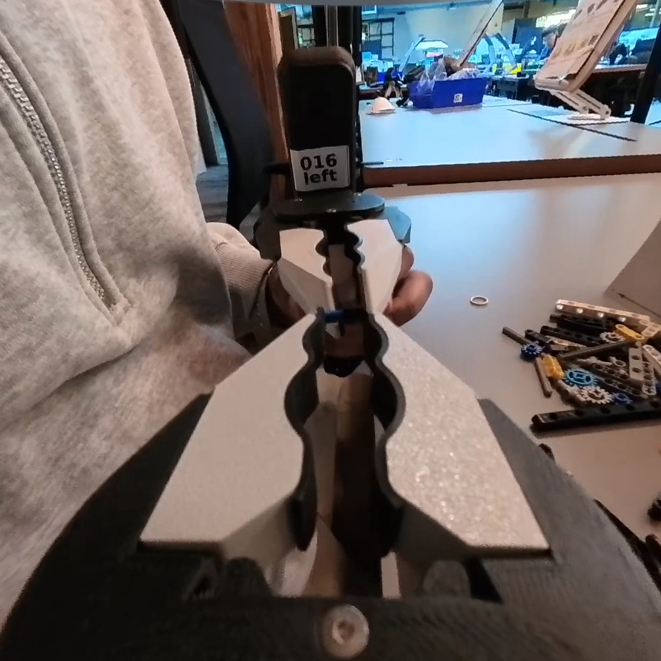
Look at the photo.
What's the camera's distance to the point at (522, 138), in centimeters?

Roughly 100.2 cm

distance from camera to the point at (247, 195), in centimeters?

Roughly 118.3 cm

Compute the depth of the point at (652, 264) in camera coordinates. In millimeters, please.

Roughly 345 mm

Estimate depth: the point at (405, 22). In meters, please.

Roughly 4.990 m

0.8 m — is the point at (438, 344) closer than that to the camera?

Yes

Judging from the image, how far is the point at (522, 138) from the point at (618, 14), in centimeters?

Roughly 37.8 cm

